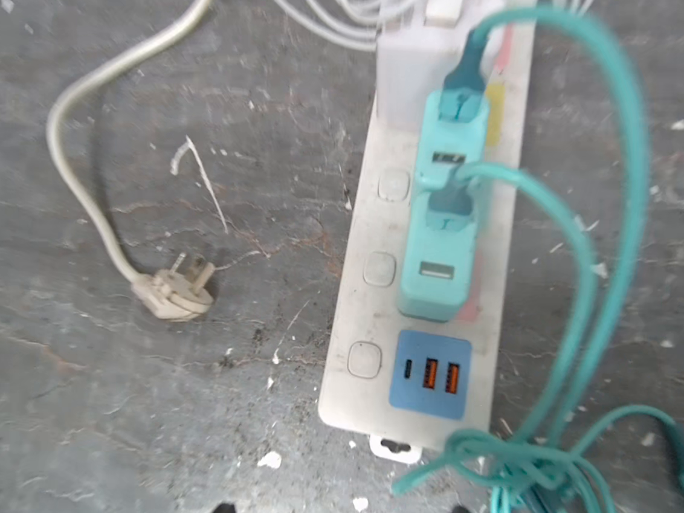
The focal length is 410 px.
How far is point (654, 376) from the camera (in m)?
0.201
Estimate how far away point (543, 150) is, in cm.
23.0
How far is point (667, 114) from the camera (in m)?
0.224
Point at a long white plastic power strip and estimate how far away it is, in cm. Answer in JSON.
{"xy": [369, 325], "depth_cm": 19.6}
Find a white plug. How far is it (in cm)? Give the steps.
Pixel: (171, 292)
Endpoints: (169, 269), (194, 318)
Size in the image = sqrt((194 - 169)^2 + (318 - 269)^2) = 55 px
Actual size ≈ 3.1 cm
Distance = focal length * actual size / size in the image = 410 * 3.1 / 55 = 23.1 cm
